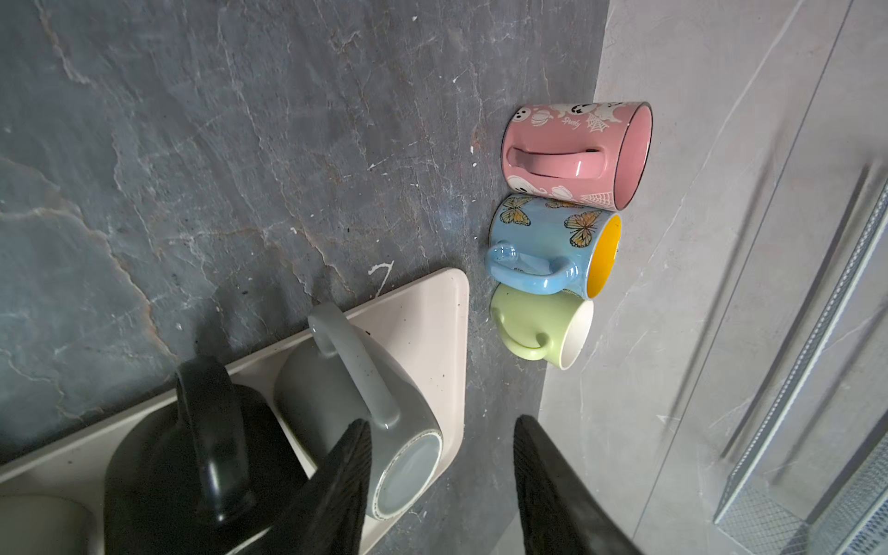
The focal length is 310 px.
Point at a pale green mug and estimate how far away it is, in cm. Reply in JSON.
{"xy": [544, 324], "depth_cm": 33.9}
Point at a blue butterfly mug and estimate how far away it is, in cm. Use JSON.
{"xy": [553, 239], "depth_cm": 29.6}
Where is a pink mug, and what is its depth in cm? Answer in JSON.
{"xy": [569, 133], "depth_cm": 27.2}
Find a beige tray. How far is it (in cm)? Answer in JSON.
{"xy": [417, 318], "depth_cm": 30.1}
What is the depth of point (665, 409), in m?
0.536
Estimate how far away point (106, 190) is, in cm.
13.5
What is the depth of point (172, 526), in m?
0.119
